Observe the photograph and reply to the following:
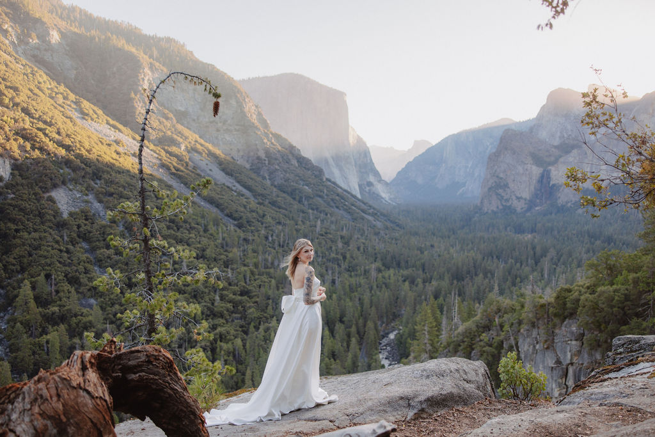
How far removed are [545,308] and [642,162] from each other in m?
31.0

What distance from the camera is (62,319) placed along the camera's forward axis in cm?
4484

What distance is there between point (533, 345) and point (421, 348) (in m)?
13.2

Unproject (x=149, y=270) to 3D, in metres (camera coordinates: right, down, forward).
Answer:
(-3.88, 1.13, 8.05)

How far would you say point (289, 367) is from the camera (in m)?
6.54

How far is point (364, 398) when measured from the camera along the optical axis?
6.47 metres

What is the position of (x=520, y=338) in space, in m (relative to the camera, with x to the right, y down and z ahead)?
(18.06, 11.22, 34.41)

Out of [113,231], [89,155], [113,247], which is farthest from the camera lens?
[89,155]

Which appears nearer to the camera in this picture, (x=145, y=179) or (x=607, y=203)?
(x=607, y=203)

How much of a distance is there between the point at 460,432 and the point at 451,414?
0.97 meters

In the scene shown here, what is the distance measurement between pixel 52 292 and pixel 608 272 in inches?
2384

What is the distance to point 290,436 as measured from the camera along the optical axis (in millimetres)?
4883

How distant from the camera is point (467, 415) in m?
6.17

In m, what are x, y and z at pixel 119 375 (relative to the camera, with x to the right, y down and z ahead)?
(-1.81, 1.37, 3.22)

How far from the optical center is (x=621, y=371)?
7172mm

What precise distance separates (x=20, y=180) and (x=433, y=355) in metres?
66.2

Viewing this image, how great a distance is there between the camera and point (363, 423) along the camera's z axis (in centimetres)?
546

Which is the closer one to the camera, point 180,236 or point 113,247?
point 113,247

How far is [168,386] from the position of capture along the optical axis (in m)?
3.43

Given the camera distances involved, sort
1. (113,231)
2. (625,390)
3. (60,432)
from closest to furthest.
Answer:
(60,432), (625,390), (113,231)

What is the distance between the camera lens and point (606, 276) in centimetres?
2788

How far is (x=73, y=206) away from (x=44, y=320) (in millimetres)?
25422

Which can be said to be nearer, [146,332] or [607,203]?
[607,203]
